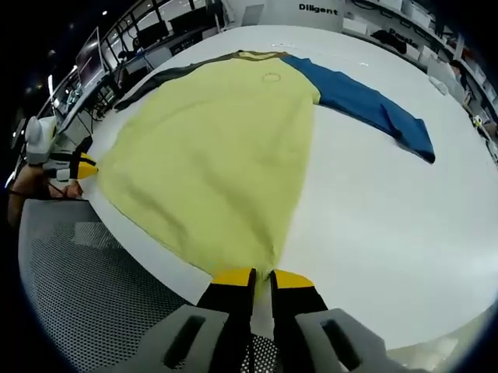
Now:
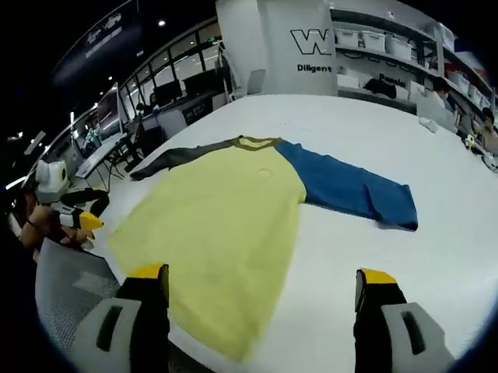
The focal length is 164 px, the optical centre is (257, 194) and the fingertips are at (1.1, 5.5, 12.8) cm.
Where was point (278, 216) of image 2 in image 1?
[291, 113]
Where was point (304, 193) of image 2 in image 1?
[318, 95]
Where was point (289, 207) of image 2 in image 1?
[303, 105]
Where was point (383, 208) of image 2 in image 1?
[402, 129]
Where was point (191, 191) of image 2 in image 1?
[185, 99]
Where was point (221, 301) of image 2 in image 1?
[223, 211]
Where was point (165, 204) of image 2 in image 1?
[156, 118]
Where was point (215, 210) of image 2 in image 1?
[214, 112]
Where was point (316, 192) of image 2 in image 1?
[331, 97]
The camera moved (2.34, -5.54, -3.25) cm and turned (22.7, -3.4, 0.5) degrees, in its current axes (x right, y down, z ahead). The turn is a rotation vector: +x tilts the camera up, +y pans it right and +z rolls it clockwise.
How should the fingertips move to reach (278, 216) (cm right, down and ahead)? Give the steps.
In image 1: (291, 113)
Lens distortion: too large to triangulate
Estimated depth ≈ 23.4 cm
Right of the camera = (x - centre x) · depth / focal length = (278 - 257) · 23.4 / 164 = 3.0 cm
Down from the camera = (y - centre y) · depth / focal length = (216 - 194) · 23.4 / 164 = 3.1 cm
From the fingertips = (right, down, depth) - fingertips = (3.0, 3.1, 23.4) - (1.1, 5.5, 12.8) = (1.9, -2.4, 10.6) cm
Between the fingers? no
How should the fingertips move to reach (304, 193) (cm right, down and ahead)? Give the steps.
In image 1: (318, 95)
Lens distortion: too large to triangulate
Estimated depth ≈ 25.4 cm
Right of the camera ≈ 7.5 cm
Down from the camera ≈ -0.2 cm
From the fingertips = (right, down, depth) - fingertips = (7.5, -0.2, 25.4) - (1.1, 5.5, 12.8) = (6.4, -5.7, 12.6) cm
Between the fingers? no
